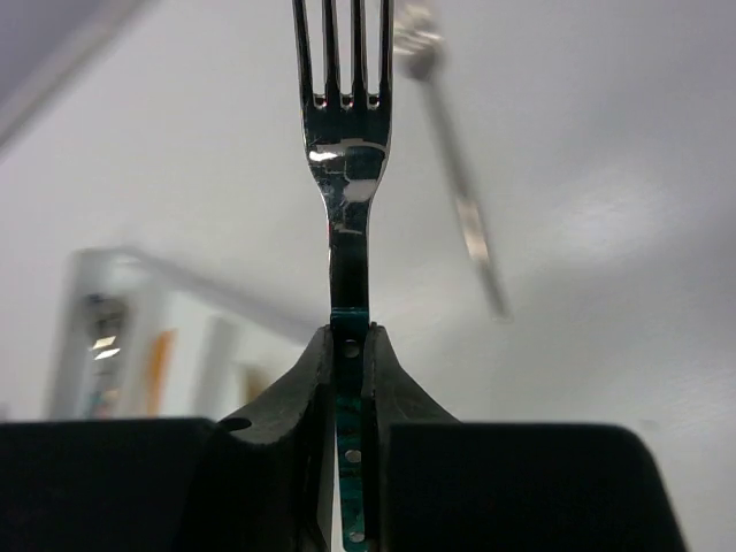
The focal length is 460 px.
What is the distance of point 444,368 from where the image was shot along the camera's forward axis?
296 mm

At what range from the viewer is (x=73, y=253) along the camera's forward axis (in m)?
0.442

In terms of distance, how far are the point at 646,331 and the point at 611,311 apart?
21 millimetres

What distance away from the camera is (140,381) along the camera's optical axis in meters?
0.395

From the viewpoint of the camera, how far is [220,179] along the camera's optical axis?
1.194ft

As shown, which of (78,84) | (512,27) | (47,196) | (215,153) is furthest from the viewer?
(47,196)

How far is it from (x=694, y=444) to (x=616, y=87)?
198mm

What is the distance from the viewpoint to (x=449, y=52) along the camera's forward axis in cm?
28.6

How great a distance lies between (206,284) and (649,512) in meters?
0.377

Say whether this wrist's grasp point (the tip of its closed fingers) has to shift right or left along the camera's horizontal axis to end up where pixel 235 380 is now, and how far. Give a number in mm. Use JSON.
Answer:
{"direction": "left", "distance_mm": 102}

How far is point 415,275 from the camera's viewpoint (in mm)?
301

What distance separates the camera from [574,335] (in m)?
0.263

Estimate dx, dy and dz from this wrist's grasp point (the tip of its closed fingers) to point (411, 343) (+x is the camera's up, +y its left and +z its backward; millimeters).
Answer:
(-24, -33, -155)

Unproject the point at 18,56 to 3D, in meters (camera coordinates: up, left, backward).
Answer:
(0.201, 0.318, -0.408)

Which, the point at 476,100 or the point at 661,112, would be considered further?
the point at 476,100

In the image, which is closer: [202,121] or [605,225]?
[605,225]

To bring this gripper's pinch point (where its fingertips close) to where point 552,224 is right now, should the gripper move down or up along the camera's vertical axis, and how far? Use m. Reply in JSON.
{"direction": "up", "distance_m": 0.051}

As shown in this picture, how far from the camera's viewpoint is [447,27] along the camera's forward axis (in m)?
0.285

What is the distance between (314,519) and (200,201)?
35.2cm

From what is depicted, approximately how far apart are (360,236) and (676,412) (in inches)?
8.81

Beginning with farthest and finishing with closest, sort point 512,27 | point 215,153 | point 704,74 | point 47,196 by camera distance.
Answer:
point 47,196, point 215,153, point 512,27, point 704,74

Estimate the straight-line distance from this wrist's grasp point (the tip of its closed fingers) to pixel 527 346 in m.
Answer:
0.162

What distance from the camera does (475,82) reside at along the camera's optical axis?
28.0cm

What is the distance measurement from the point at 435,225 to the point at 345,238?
18.0 centimetres

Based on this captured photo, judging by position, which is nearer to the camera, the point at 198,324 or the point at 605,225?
the point at 605,225

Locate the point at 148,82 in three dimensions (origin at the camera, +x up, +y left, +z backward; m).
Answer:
(0.171, 0.192, -0.390)

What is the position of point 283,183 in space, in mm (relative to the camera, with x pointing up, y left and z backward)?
(72, 65, -340)
